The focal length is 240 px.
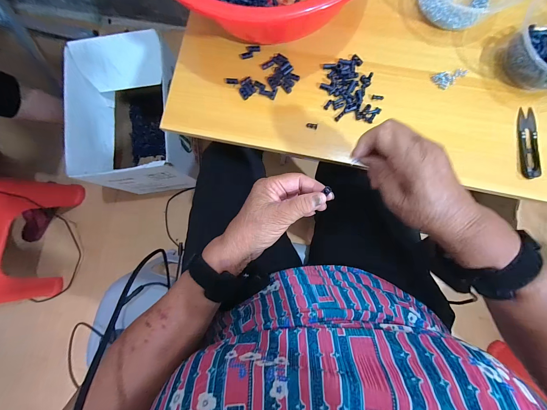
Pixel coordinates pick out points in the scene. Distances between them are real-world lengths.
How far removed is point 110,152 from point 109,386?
2.388 ft

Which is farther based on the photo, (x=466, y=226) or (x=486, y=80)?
(x=486, y=80)

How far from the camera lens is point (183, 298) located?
0.244 m

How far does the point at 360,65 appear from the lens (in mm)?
363

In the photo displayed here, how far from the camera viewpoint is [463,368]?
0.168 m

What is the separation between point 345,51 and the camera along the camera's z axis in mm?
371

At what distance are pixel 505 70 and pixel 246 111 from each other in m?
0.385

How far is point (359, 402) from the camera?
0.153m

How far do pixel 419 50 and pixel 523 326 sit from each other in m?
0.378

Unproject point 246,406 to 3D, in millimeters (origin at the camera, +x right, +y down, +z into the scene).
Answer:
(-18, 133, 156)

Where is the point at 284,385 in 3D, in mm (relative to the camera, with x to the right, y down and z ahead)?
(8, 126, 165)

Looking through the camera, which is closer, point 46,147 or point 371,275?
point 371,275

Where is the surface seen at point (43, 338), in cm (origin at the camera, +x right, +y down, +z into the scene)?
(-107.9, 62.9, 111.0)

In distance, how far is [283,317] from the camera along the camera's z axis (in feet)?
0.794

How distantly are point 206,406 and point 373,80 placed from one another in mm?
429

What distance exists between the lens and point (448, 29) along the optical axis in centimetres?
36.0

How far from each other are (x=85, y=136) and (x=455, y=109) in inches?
34.52

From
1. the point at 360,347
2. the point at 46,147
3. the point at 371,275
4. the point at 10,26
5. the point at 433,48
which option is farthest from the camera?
the point at 46,147

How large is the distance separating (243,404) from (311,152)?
0.302m

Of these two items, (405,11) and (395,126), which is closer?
(395,126)

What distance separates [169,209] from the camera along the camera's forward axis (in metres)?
0.895

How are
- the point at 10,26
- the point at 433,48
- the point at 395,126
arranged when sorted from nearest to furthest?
the point at 395,126
the point at 433,48
the point at 10,26

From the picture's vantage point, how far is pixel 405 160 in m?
0.207
